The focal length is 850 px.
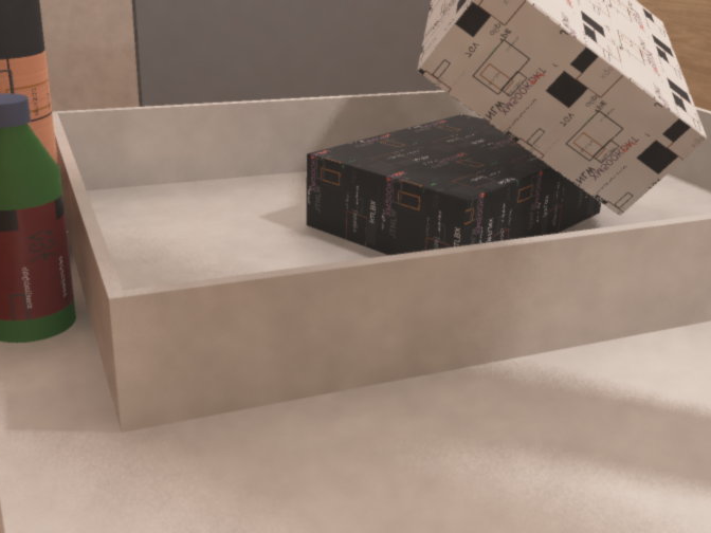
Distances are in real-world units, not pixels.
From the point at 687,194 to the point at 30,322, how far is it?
60.7 cm

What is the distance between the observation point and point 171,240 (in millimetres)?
664

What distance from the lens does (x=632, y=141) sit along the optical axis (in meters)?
0.609

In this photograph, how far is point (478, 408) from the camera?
1.511 feet

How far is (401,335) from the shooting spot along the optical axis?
47.4 centimetres

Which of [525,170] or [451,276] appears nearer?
[451,276]

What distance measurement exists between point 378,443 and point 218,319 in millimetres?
102

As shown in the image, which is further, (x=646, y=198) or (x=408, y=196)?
(x=646, y=198)

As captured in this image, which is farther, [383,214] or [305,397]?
[383,214]

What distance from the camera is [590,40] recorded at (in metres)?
0.585

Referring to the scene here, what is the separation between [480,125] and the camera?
0.785 meters

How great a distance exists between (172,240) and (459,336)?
274 millimetres

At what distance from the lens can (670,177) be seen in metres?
0.866

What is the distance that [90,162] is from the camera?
761 millimetres

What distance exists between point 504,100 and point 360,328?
0.232 m

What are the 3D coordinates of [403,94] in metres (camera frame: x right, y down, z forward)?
(0.048, -0.173, 0.854)

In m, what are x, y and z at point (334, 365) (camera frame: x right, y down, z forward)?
(-0.011, 0.054, 0.465)
